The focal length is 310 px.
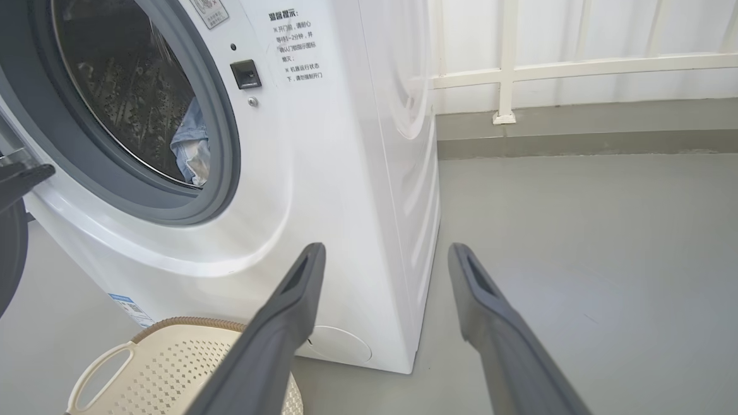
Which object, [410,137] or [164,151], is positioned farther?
[164,151]

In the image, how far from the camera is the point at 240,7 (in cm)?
19.9

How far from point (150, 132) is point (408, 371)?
0.553 meters

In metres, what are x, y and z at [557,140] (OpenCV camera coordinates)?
(0.515, -0.184, 0.829)

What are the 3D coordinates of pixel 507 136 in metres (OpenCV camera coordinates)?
(0.391, -0.201, 0.864)

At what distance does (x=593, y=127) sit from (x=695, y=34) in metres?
0.316

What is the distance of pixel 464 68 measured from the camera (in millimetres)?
881

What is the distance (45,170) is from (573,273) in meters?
0.815

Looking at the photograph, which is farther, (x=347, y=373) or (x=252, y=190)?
(x=347, y=373)

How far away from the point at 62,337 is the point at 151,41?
66.7 cm

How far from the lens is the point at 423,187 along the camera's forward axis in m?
0.479

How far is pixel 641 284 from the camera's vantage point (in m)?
0.493

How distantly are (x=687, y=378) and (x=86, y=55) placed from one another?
3.022 feet

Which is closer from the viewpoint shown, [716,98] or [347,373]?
[347,373]

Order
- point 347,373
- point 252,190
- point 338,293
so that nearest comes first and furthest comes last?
point 252,190 < point 338,293 < point 347,373

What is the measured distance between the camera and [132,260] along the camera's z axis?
449 millimetres

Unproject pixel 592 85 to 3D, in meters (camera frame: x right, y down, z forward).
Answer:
(0.663, -0.363, 0.883)

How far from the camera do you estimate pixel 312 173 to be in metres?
0.263

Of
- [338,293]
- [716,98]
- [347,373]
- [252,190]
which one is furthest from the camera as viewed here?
[716,98]

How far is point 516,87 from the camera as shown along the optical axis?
3.070ft

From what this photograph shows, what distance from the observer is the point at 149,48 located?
22.55 inches

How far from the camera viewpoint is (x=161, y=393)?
1.566ft

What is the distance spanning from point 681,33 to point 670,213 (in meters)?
0.487
